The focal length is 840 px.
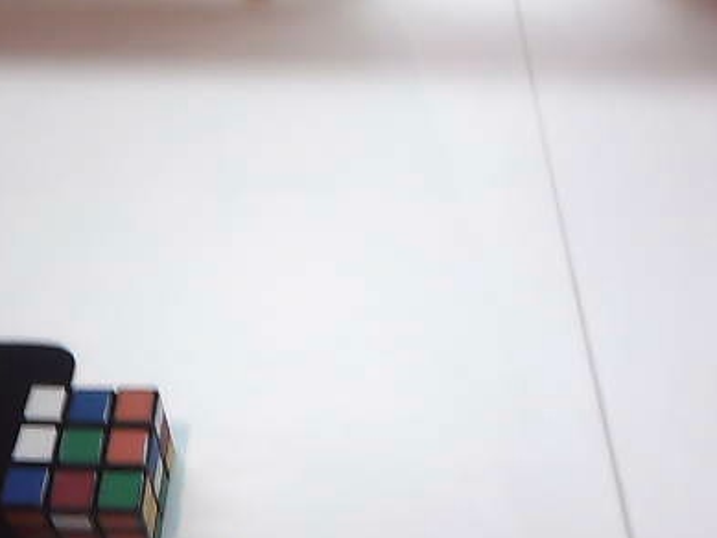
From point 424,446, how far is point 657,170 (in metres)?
0.249

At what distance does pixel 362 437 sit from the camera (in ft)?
1.347

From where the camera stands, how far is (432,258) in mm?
485

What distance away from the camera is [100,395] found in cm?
35.3

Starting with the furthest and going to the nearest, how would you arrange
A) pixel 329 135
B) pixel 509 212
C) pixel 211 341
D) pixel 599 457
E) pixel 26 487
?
pixel 329 135 → pixel 509 212 → pixel 211 341 → pixel 599 457 → pixel 26 487

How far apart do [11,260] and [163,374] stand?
12.3cm

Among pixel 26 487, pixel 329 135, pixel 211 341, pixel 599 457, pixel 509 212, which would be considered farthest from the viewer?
pixel 329 135

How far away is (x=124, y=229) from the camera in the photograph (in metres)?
0.487

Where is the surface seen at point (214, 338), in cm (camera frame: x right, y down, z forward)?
(-7.6, 3.7, 44.2)

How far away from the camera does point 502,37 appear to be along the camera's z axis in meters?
0.622

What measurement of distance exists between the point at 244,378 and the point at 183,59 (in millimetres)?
273

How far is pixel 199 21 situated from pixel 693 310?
1.298 feet

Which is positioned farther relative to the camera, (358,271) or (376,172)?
(376,172)

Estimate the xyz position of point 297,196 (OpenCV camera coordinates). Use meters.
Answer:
(-0.037, -0.045, 0.511)

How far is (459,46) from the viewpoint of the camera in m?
0.614

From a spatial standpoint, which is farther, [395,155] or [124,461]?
[395,155]

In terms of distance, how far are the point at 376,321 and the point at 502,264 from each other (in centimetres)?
8.3

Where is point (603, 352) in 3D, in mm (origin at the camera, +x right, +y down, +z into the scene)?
(127, 44, 450)

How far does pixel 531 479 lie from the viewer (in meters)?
0.402

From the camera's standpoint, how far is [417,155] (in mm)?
539

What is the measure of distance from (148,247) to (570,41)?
345 mm

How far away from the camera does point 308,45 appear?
609mm

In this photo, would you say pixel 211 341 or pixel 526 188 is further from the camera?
pixel 526 188
